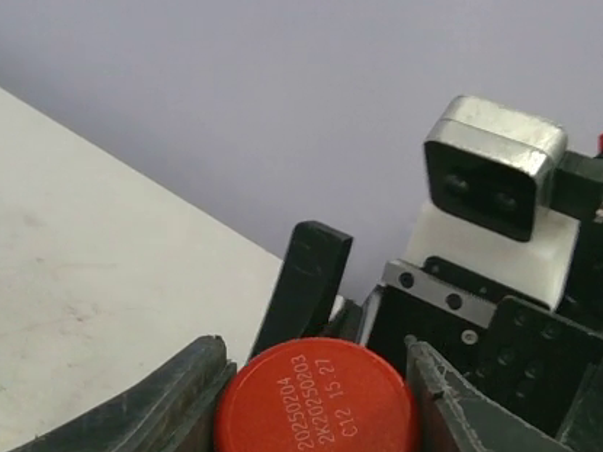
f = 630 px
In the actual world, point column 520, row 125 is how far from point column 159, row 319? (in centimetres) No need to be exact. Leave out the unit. 46
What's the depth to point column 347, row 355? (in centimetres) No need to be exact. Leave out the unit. 12
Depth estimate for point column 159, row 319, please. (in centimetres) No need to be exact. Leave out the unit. 60
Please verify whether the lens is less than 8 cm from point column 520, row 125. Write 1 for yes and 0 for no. 0
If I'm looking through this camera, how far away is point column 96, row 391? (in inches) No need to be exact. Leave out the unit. 20
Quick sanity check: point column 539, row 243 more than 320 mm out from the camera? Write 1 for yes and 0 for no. 0
